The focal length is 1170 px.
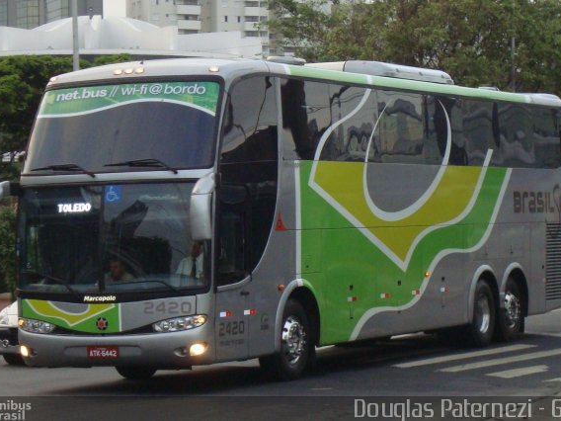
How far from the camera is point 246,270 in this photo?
1362 cm

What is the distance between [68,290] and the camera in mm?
13302

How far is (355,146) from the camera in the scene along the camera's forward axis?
624 inches

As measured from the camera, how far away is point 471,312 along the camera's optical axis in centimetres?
1859

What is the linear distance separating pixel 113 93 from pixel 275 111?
77.8 inches

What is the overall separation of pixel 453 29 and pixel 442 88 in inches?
808

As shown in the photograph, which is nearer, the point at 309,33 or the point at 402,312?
the point at 402,312

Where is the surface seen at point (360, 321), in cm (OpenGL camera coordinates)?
(109, -150, -1583)

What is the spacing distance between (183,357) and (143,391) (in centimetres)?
128

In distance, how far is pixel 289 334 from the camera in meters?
14.4

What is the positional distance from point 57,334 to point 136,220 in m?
1.62

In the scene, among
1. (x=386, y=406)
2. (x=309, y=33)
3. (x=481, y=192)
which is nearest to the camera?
(x=386, y=406)

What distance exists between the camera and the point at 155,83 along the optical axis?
1368 centimetres

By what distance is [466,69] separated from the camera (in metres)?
37.0

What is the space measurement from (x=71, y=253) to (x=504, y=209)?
28.7 feet

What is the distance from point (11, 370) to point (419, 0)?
24701mm

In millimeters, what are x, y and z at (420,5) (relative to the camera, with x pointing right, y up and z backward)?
(4596, 6739, -38520)

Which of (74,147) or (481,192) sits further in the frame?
(481,192)

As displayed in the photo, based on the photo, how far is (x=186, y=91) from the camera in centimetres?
1350

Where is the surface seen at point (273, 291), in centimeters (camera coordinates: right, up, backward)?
(-9, -97, -1404)

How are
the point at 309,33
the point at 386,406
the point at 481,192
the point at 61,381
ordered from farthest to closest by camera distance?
the point at 309,33 > the point at 481,192 > the point at 61,381 > the point at 386,406

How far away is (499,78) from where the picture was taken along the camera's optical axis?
3825 centimetres
